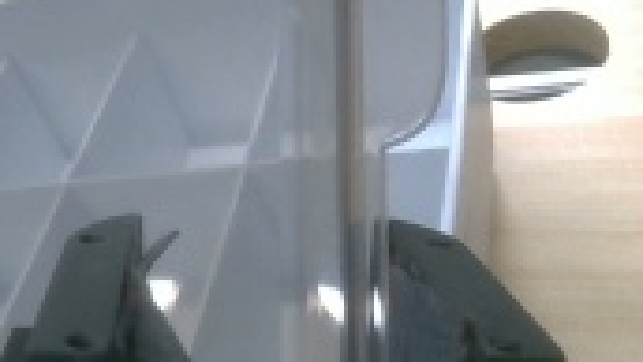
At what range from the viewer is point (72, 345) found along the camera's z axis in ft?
0.242

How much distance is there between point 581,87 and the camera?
0.321 m

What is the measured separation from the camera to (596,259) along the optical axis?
0.265 metres

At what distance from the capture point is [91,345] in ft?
0.241

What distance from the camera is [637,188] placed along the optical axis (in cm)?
28.0

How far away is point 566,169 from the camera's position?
29.3cm

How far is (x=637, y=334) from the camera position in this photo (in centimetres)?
24.4

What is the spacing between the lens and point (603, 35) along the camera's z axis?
34.0 cm

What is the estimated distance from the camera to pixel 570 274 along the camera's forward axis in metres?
0.263

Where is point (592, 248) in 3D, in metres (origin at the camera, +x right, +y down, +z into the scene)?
(0.082, 0.021, 0.268)
